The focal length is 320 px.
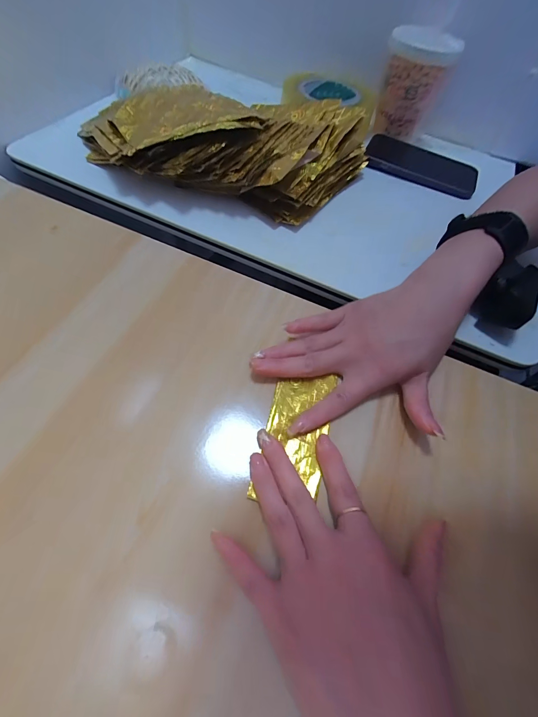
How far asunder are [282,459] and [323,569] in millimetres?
65

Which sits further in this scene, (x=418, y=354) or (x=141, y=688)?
(x=418, y=354)

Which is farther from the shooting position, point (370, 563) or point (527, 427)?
point (527, 427)

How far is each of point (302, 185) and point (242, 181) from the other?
0.06m

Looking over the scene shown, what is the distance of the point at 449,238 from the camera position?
0.28 metres

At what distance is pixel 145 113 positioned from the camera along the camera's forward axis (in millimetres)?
331

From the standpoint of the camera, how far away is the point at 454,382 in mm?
274

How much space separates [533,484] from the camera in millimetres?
232

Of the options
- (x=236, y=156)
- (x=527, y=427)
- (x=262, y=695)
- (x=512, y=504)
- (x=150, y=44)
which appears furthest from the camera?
(x=150, y=44)

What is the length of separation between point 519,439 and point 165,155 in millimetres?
403

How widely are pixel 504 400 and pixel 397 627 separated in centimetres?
20.2

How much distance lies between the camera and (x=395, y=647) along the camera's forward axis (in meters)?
0.14

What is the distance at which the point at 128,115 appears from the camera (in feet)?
1.11

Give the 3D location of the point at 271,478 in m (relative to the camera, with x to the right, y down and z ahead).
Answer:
(0.002, 0.078, 0.205)

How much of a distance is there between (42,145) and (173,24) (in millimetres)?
305

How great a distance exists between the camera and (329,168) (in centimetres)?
34.8

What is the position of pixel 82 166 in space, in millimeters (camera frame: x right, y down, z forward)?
(-216, -222, 365)

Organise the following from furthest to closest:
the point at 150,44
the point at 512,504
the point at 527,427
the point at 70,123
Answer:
the point at 150,44, the point at 70,123, the point at 527,427, the point at 512,504

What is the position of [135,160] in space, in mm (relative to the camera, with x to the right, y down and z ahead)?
(-131, -194, 308)

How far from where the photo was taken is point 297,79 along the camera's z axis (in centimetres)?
44.4

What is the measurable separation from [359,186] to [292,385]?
0.30 metres

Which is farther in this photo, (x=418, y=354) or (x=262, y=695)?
(x=418, y=354)

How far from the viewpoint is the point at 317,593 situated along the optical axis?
16.4cm
